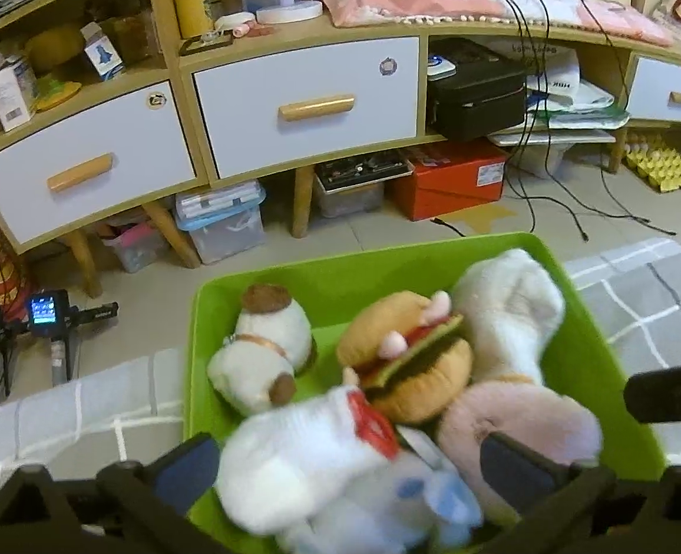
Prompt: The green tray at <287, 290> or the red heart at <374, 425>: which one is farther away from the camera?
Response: green tray

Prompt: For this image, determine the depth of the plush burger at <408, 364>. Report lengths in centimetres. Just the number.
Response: 23.6

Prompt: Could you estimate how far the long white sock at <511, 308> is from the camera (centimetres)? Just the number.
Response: 25.5

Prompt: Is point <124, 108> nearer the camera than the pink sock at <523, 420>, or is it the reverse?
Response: pink sock at <523, 420>

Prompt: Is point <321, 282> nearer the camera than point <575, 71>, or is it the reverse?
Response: point <321, 282>

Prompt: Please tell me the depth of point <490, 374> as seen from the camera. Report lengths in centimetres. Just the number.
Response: 24.4

